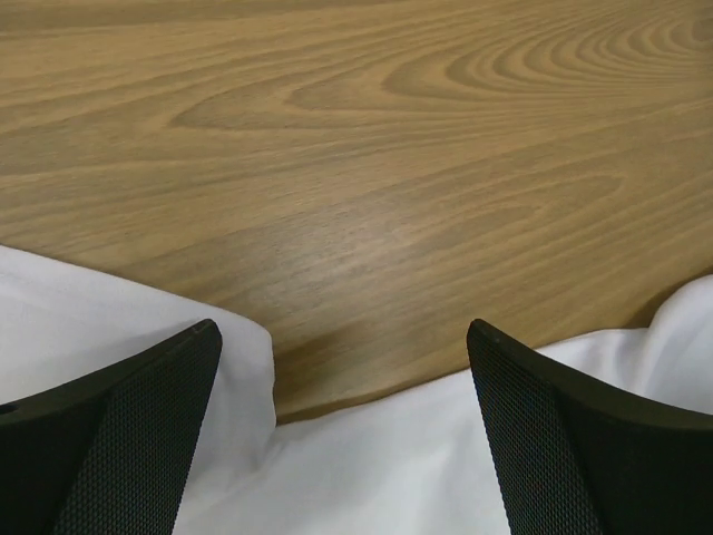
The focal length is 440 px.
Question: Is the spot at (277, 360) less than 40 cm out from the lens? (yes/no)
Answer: Yes.

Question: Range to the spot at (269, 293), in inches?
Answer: Approximately 7 in.

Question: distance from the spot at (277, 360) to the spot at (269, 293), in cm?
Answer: Approximately 3 cm.

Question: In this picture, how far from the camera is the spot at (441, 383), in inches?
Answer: Approximately 8 in.

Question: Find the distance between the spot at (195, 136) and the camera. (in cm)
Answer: Approximately 16 cm.

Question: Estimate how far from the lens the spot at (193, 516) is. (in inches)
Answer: Approximately 6 in.

